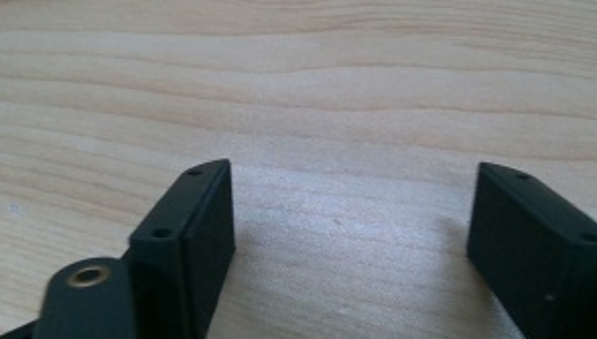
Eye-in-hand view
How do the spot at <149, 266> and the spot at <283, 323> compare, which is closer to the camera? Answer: spot at <149, 266>
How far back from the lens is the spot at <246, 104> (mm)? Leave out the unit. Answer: 130
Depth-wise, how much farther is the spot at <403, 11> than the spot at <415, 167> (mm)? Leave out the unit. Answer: 29
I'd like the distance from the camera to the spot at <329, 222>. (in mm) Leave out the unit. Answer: 111
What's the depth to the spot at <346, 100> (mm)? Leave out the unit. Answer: 129
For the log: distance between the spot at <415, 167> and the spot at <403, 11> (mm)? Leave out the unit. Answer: 60
